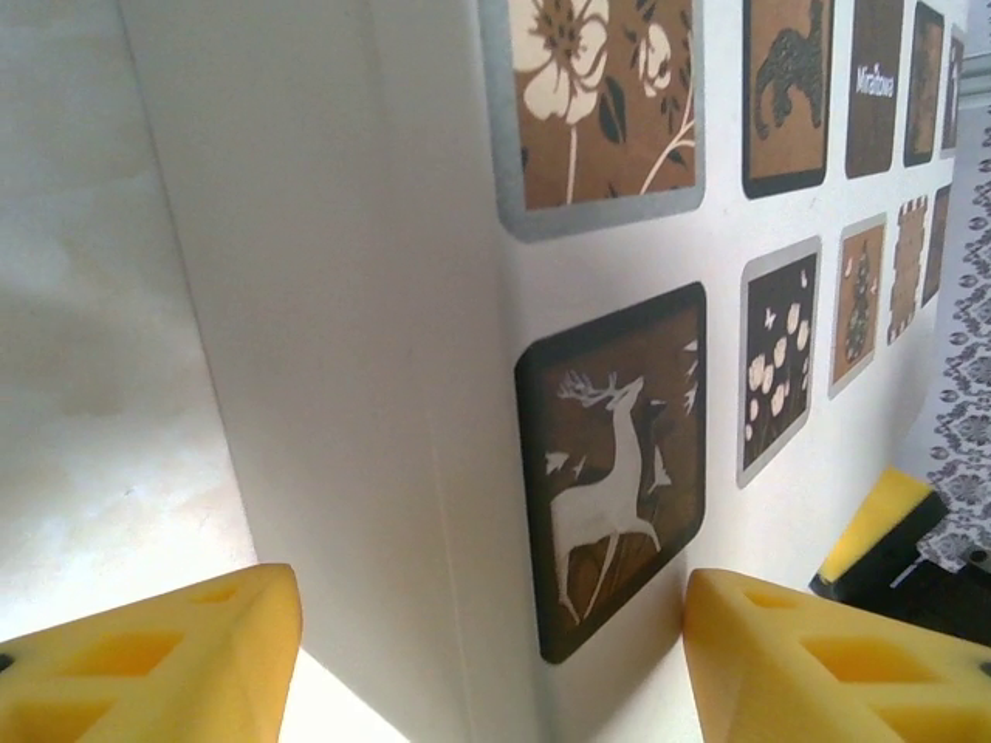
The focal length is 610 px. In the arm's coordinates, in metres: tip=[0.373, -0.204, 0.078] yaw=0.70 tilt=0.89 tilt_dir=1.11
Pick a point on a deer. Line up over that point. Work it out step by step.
Deer: at (593, 511)
Where the gripper would land: (490, 598)
Gap right in the image: about -0.008 m (measured parallel to the ground, though from here the point appears right of the landing spot)
Gap up in the image: about 0.022 m
Image right, in the arm's axes = (cos(yaw), sin(yaw)) = (cos(0.70), sin(0.70)) = (0.765, 0.644)
Image up, in the arm's axes = (-sin(yaw), cos(yaw)) = (-0.644, 0.765)
Move = gap right * image right + gap up * image up = -0.008 * (0.765, 0.644) + 0.022 * (-0.644, 0.765) = (-0.020, 0.012) m
Target = tip + move = (0.373, -0.204) + (-0.020, 0.012) = (0.353, -0.192) m
Distance to move = sqrt((-0.020)^2 + 0.012^2) = 0.023 m
Lined up before moving (within 0.02 m)? 0.023 >= 0.02, so no
